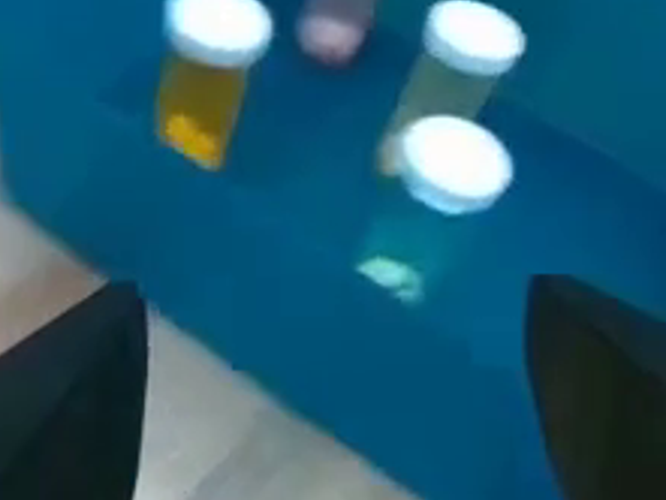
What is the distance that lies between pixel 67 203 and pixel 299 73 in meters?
0.124

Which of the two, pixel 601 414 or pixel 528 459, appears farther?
pixel 528 459

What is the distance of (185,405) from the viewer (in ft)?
0.852

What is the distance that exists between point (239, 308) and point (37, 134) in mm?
69

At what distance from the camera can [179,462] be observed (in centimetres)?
25.1

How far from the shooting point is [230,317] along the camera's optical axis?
0.255 m

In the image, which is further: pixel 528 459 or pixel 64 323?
pixel 528 459

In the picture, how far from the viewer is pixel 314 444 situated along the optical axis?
265mm

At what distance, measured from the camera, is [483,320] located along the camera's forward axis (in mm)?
313

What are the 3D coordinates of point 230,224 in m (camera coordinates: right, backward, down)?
(-0.025, -0.229, -0.006)

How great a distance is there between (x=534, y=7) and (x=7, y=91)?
0.666 feet

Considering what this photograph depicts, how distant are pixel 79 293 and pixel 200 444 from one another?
5.6 cm

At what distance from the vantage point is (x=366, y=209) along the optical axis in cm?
32.5

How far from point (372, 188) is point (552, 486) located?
12.9 cm

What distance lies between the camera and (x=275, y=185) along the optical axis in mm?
318

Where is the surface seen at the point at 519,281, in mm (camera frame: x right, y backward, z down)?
(59, -327, 10)

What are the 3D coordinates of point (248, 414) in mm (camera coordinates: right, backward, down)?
(-23, -264, 43)

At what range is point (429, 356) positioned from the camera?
224mm

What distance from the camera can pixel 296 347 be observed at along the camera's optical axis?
0.816ft

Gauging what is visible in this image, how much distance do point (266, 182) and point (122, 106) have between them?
2.11 inches
